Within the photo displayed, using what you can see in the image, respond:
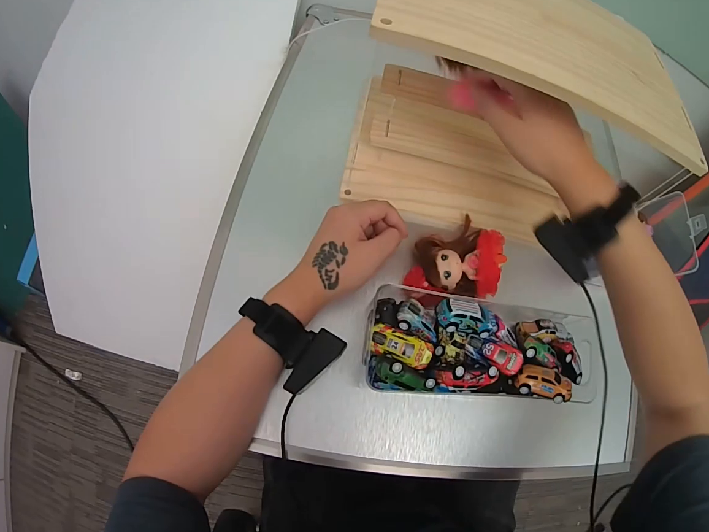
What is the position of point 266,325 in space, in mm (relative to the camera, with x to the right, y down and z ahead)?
(-78, 52, 324)

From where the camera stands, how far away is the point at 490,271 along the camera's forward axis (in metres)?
0.381

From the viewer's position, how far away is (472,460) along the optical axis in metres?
0.360

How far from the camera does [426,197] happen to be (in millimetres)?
435

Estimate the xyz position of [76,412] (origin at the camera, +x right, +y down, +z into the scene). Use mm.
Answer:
(-851, 437, 853)

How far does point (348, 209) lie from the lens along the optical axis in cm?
35.5

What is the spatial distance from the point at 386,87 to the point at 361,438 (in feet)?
1.258

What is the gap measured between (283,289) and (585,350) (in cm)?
33.9

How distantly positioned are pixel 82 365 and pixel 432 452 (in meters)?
1.063

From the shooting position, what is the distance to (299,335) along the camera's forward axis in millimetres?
344

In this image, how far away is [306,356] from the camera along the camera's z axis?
0.342m

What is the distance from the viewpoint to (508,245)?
0.442 m

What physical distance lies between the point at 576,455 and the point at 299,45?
0.704 meters

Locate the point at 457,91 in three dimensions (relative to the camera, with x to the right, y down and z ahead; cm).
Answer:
(10.7, -18.3, 35.4)

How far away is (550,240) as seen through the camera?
32.4cm

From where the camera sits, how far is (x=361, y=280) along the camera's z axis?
351mm
